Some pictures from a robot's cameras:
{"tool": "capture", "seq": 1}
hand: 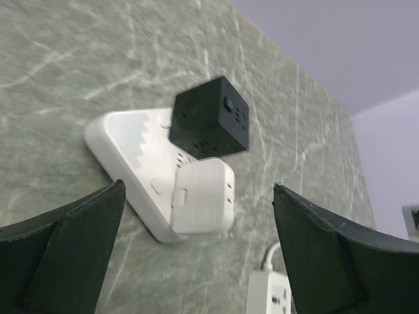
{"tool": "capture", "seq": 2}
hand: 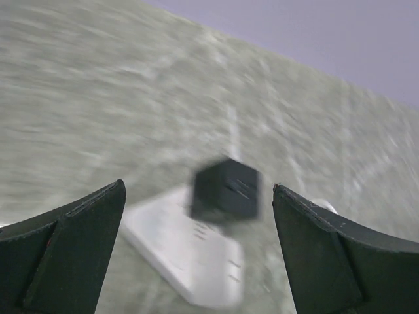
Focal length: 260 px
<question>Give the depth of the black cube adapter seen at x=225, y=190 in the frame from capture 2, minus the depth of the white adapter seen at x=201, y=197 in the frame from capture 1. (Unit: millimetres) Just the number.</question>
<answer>40</answer>
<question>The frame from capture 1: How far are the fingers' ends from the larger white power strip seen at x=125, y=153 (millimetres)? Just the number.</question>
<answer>87</answer>
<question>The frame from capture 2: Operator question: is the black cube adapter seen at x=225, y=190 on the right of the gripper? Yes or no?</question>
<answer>yes</answer>
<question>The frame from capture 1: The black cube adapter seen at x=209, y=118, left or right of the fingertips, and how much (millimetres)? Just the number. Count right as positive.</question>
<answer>6</answer>
